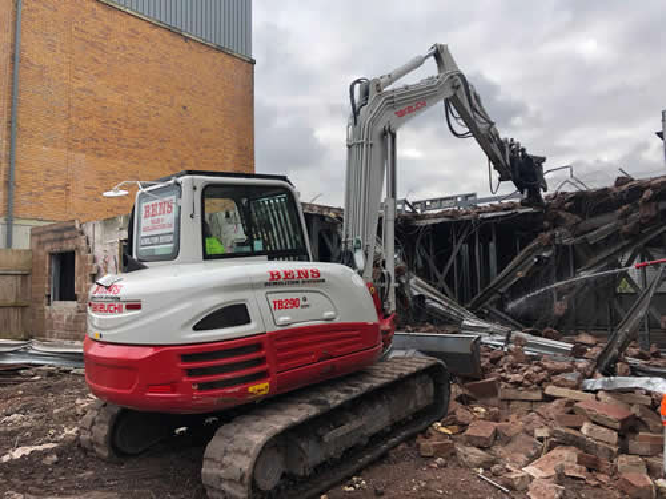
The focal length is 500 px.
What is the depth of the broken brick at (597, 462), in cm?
448.0
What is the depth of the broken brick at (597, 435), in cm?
477.5
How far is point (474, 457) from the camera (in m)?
4.61
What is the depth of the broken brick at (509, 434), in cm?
514.8
